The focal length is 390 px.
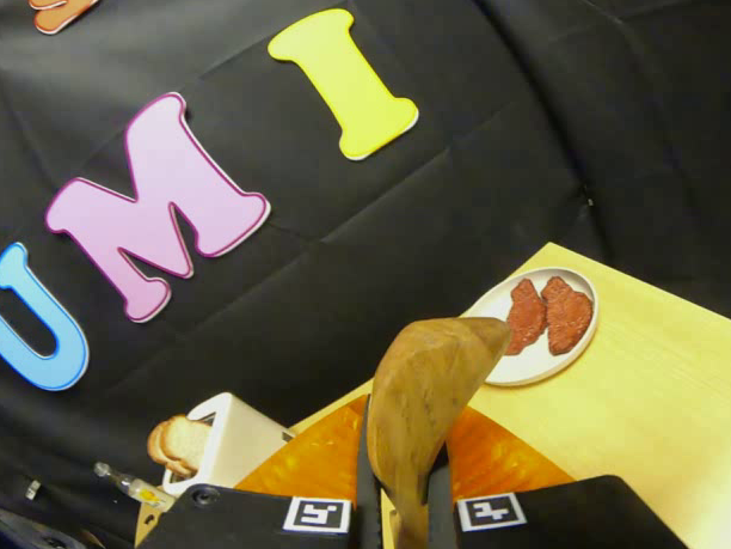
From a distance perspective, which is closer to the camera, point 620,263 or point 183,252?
point 183,252

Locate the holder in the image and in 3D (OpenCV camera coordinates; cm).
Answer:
[222,432], at (-19.7, 25.0, 45.9)

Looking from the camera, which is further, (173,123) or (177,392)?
(177,392)

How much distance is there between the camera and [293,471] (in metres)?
0.090

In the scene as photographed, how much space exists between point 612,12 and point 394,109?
0.471 metres

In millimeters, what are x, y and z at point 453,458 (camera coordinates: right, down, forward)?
(23, 60, 95)

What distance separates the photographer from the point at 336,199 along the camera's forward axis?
2.121ft

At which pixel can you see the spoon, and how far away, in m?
(425, 377), 0.095 m

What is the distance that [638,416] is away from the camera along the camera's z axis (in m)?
0.272

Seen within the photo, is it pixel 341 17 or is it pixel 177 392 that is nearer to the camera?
pixel 341 17

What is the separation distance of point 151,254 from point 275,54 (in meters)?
0.456

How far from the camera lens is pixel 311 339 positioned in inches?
27.71

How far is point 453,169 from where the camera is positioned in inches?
26.54

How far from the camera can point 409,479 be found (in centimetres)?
8.8

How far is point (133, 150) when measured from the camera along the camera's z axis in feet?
1.798

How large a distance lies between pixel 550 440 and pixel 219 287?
568 millimetres

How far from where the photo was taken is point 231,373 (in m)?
0.690

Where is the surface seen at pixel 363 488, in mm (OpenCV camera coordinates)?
(-2, 62, 83)

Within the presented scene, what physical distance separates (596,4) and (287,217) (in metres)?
0.721
